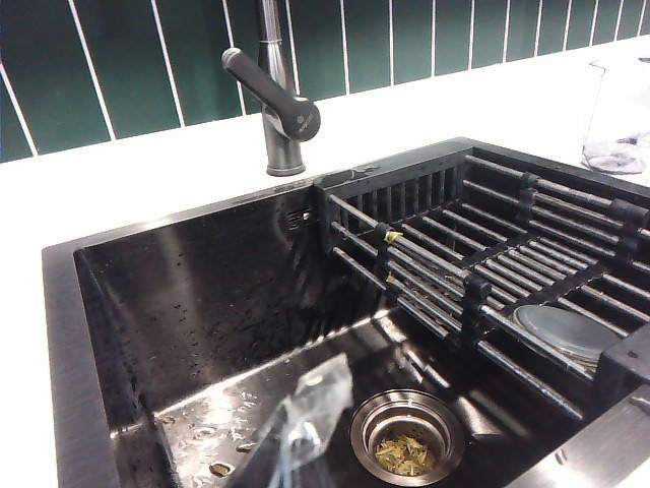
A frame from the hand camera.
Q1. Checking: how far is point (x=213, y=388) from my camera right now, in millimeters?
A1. 516 millimeters

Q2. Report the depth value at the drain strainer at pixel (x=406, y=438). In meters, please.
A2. 0.457 meters

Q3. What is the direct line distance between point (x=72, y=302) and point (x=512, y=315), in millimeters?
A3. 322 millimeters

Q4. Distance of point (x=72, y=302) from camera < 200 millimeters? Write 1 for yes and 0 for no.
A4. 0

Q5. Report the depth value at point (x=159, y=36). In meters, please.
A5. 0.500 meters

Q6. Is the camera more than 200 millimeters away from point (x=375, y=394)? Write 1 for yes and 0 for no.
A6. 1

